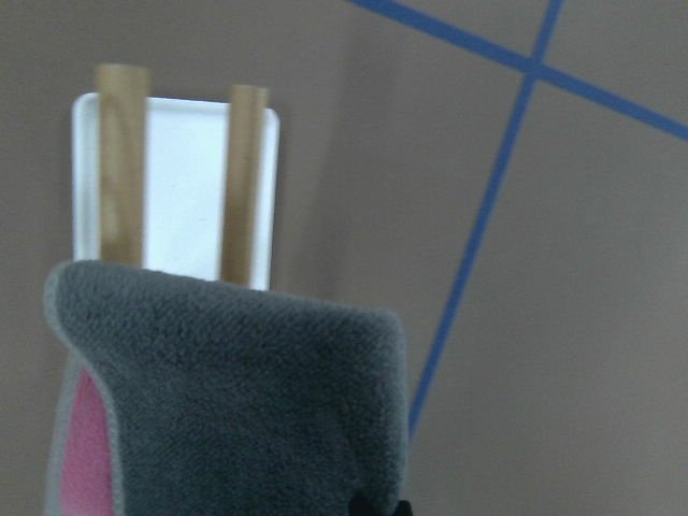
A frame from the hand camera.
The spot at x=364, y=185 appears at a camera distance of 32.1 centimetres.
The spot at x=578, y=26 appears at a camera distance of 33.7 centimetres.
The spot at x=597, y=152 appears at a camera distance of 36.7 centimetres.
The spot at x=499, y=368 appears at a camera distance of 38.8 centimetres.
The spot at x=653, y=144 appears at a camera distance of 38.0 centimetres.
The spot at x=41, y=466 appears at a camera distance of 30.3 centimetres.
